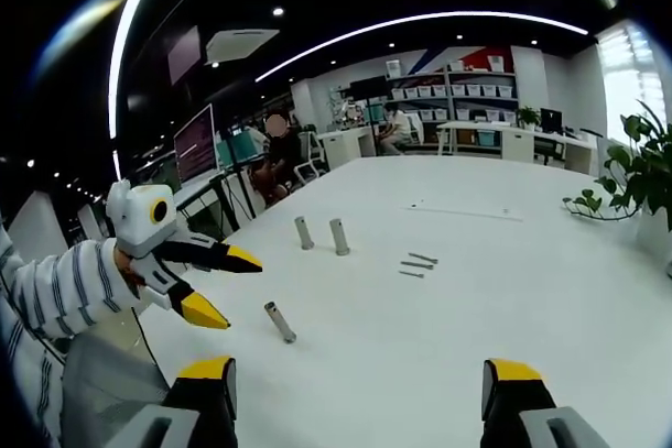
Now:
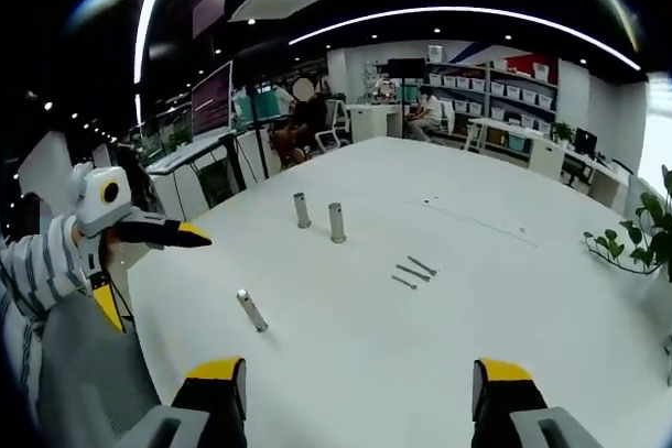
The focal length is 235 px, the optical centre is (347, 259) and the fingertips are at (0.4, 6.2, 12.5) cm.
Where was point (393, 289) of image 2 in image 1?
[401, 282]
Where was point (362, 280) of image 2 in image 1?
[373, 280]
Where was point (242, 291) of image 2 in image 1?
[269, 302]
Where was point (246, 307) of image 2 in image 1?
[274, 318]
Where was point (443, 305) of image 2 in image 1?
[449, 285]
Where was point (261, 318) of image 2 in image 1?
[289, 329]
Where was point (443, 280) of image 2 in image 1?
[444, 266]
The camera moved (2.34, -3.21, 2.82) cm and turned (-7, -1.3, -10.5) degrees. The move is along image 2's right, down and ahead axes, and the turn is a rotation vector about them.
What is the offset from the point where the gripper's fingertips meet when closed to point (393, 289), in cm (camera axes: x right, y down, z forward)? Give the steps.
Match in image 1: (401, 282)
Lens distortion: small
Without the rotation = (401, 282) rotated by (7, 1.3, 10.5) degrees = (404, 263)
Disparity in y = 263 − 289 = -26 px
Pixels from centre = 263 − 259 = 4 px
Depth = (focal length × move down − pixels from centre × move ahead) ÷ disparity = (235 × (-3.21) − 4 × 2.82) ÷ (-26) = (-754.35 − 11.28) ÷ (-26) = -765.63 ÷ (-26) = 29.4 cm
Right of the camera ≈ 5.9 cm
Down from the camera ≈ 3.8 cm
From the fingertips = (right, down, depth) − fingertips = (5.9, 3.8, 29.4) − (0.4, 6.2, 12.5) = (5.5, -2.4, 16.9) cm
Would the fingertips close on that exact spot? no
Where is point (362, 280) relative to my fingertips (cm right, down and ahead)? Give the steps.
Match in image 1: (373, 280)
Lens distortion: small
Without the rotation = (373, 280) rotated by (7, 1.3, 10.5) degrees = (377, 256)
Disparity in y = 256 − 280 = -24 px
Pixels from centre = 256 − 259 = -3 px
Depth = (focal length × move down − pixels from centre × move ahead) ÷ disparity = (235 × (-3.21) − (-3) × 2.82) ÷ (-24) = (-754.35 − (-8.46)) ÷ (-24) = -745.89 ÷ (-24) = 31.1 cm
Right of the camera = (x − centre x) × depth ÷ focal length = (362 − 347) × 31.1 ÷ 235 = 2.0 cm
Down from the camera = (y − centre y) × depth ÷ focal length = (280 − 259) × 31.1 ÷ 235 = 2.8 cm
From the fingertips = (right, down, depth) − fingertips = (2.0, 2.8, 31.1) − (0.4, 6.2, 12.5) = (1.6, -3.4, 18.6) cm
Would the fingertips close on that exact spot? no
